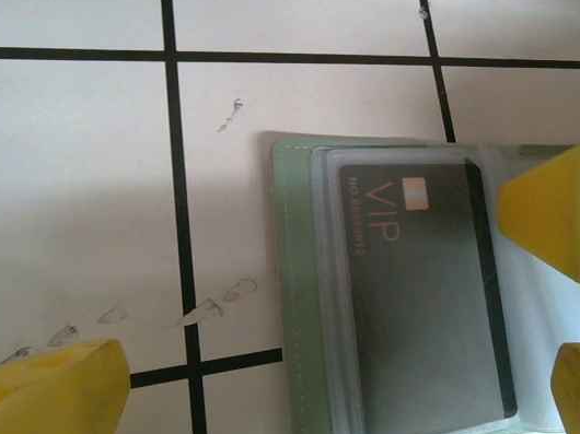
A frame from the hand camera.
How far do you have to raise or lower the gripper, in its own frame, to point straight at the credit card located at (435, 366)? 1.4 inches down.
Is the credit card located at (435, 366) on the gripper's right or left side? Right.
